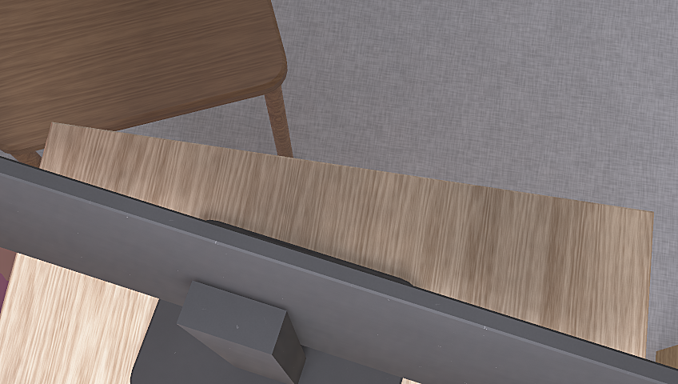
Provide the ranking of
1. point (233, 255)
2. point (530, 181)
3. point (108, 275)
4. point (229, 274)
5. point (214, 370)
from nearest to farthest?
1. point (233, 255)
2. point (229, 274)
3. point (108, 275)
4. point (214, 370)
5. point (530, 181)

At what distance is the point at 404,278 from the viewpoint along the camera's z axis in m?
0.762

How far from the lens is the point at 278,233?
77.4 cm

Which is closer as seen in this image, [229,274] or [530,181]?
[229,274]

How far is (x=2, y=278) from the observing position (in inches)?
45.35

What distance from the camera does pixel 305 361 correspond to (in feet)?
2.389

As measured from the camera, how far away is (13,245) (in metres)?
0.625

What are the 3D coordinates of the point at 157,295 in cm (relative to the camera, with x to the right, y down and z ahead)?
(-13.5, 7.7, 64.2)

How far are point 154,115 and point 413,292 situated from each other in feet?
3.100

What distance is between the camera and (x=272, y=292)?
0.436 metres

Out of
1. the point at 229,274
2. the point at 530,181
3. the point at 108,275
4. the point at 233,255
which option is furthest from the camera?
the point at 530,181

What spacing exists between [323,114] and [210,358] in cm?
103.2

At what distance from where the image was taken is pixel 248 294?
47.4 centimetres

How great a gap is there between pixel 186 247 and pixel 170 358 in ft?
1.222

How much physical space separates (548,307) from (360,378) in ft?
0.578

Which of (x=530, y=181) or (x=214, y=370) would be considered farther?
(x=530, y=181)

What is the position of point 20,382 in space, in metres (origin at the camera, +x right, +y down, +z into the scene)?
(-0.271, 0.162, 0.738)

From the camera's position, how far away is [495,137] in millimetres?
1706

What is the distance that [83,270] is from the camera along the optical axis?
2.100ft

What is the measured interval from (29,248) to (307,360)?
0.249 meters

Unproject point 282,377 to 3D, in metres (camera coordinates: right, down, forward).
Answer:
(-0.042, 0.138, 0.648)

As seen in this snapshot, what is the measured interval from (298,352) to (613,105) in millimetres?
1264
